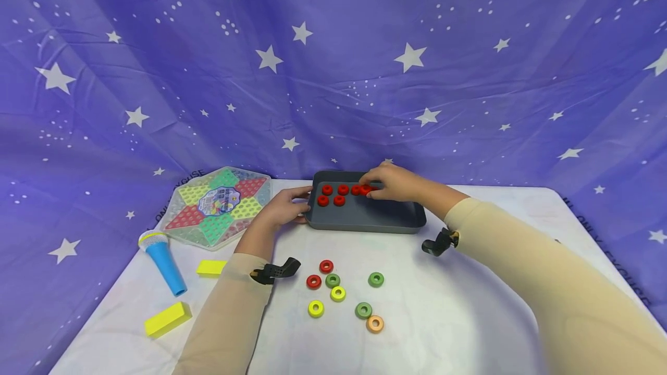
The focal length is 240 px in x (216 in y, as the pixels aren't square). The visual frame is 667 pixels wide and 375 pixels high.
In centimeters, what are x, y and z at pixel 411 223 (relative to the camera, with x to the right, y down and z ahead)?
(18.3, 9.1, 55.3)

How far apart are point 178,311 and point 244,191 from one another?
315 mm

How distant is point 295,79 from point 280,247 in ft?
1.24

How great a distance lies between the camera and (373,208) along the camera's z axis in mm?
586

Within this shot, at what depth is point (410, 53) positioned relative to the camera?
37.8cm

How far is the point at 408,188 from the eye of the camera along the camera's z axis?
1.465 ft

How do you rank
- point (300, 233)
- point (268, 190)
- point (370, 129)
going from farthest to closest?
1. point (268, 190)
2. point (300, 233)
3. point (370, 129)

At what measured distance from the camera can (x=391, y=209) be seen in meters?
0.58

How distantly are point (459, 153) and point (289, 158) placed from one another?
406 mm

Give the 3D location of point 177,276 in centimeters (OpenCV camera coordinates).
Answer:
(-31.2, 19.8, 47.9)

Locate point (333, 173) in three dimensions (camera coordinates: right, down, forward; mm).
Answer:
(3, -45, 654)

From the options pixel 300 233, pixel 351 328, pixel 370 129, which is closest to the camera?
pixel 351 328

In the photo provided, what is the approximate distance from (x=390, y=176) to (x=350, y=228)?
0.551 ft

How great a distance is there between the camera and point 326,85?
1.386 ft

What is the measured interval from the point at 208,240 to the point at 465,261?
0.55 meters

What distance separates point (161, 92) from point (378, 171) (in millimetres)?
495

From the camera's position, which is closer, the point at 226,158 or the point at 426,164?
the point at 426,164

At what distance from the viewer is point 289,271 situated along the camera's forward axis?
42.2 centimetres

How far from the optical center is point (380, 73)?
15.96 inches

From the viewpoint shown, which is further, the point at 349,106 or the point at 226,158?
the point at 226,158

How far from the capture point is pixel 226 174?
2.259 feet

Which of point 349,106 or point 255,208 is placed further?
point 255,208

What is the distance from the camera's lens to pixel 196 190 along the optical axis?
638 mm
